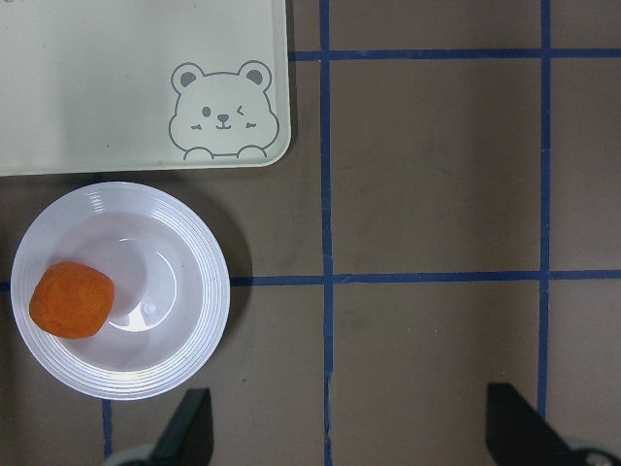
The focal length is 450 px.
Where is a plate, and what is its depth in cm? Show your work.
Location: (128, 230)
Endpoints: (11, 291), (229, 291)
Size in the image = 229 − 11 = 218 px
Real size ≈ 22.2 cm
Depth = focal length × real size ÷ size in the image = 450 × 22.2 ÷ 218 = 45.8 cm
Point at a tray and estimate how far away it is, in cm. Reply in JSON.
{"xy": [137, 84], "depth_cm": 46.8}
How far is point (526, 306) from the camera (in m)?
0.495
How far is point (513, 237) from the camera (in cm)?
49.0
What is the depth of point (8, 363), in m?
0.490
